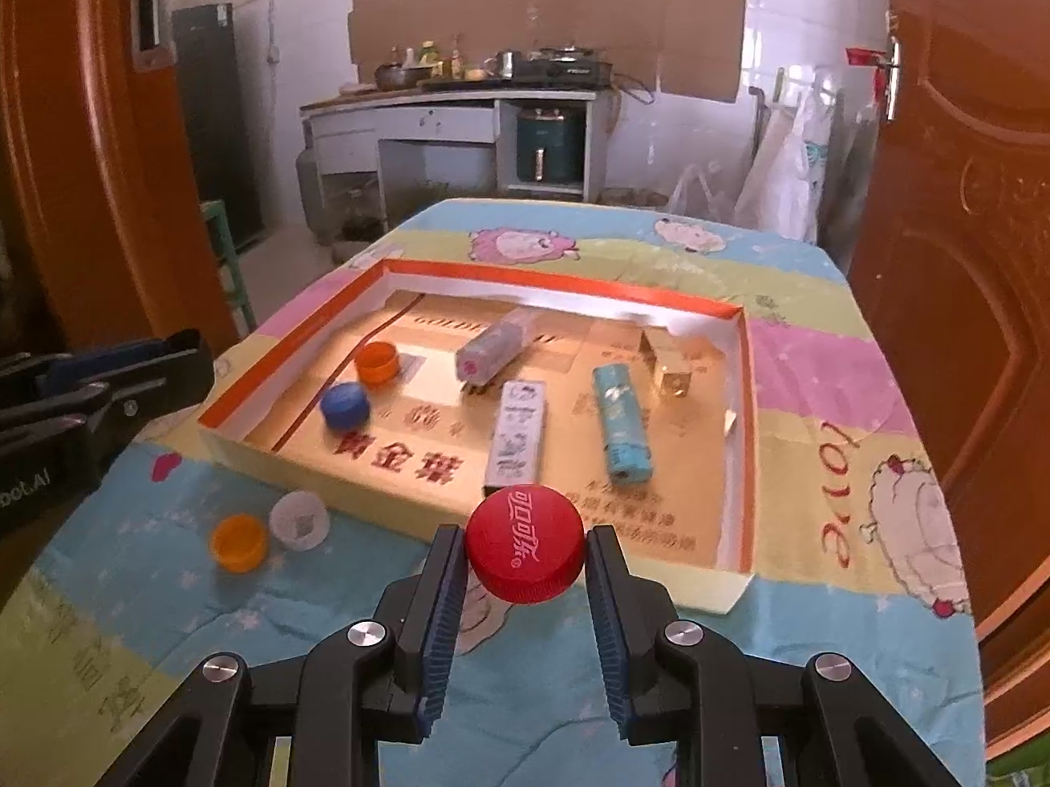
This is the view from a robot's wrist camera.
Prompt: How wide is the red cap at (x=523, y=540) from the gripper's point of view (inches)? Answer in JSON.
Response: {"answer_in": 1.1}

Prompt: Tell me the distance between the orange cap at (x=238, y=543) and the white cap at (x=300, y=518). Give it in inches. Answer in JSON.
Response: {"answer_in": 1.4}

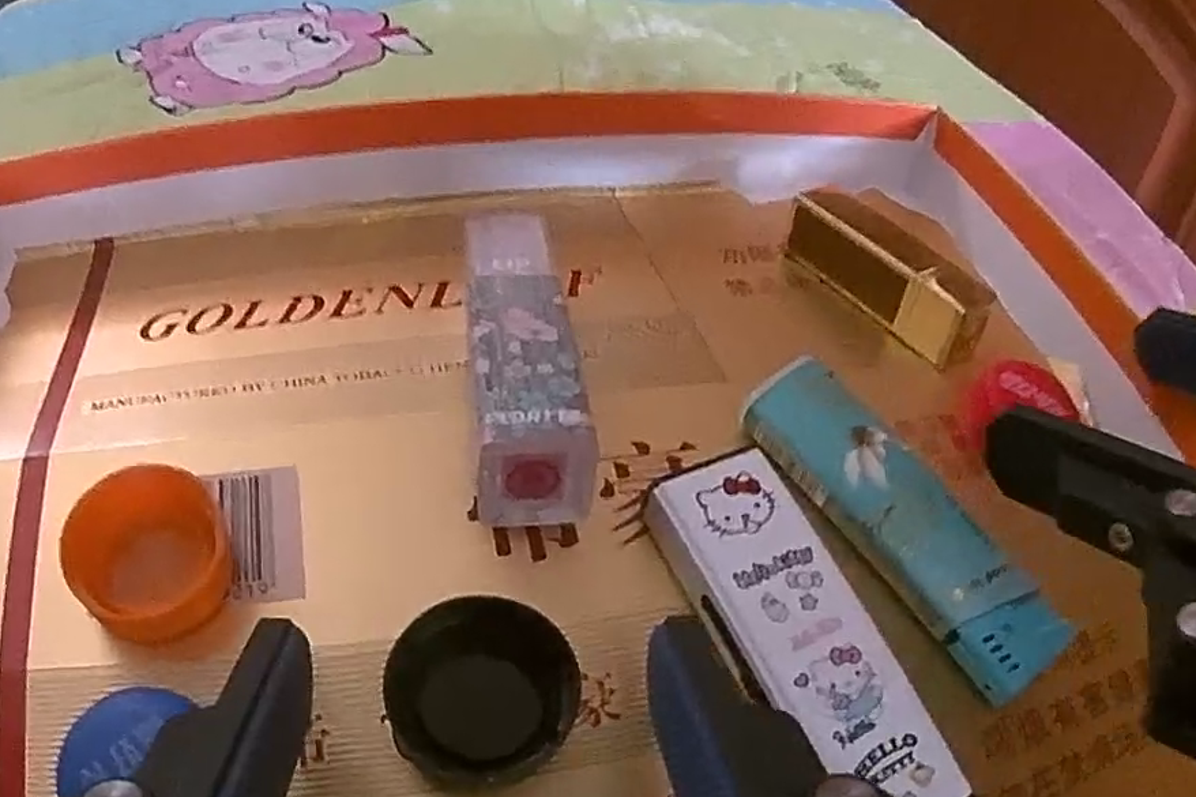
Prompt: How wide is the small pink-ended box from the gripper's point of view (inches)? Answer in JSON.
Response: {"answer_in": 0.8}

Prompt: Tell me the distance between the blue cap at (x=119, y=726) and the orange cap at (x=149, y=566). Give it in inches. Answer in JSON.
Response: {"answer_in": 1.5}

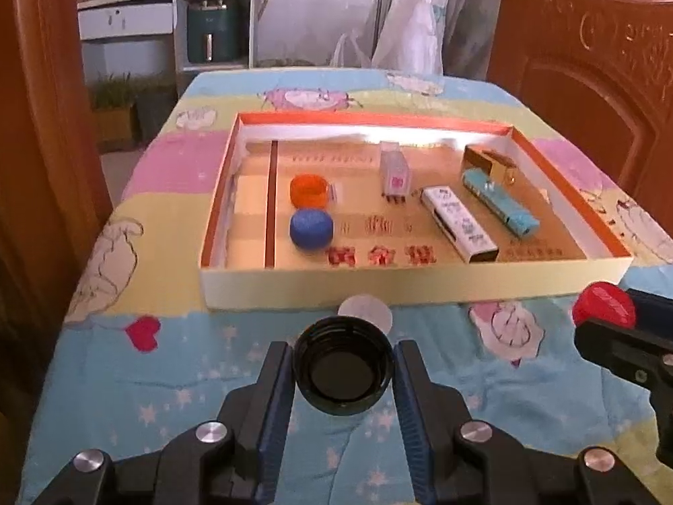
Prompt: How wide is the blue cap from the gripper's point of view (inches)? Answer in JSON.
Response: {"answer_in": 1.2}

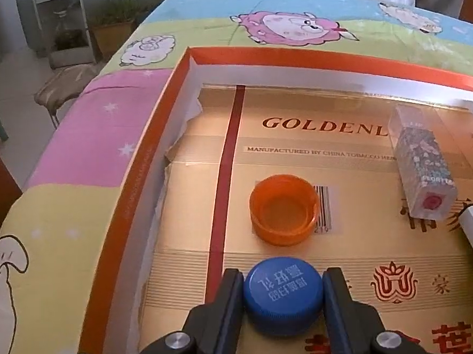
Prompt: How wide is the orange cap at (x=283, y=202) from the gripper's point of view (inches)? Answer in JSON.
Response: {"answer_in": 1.2}

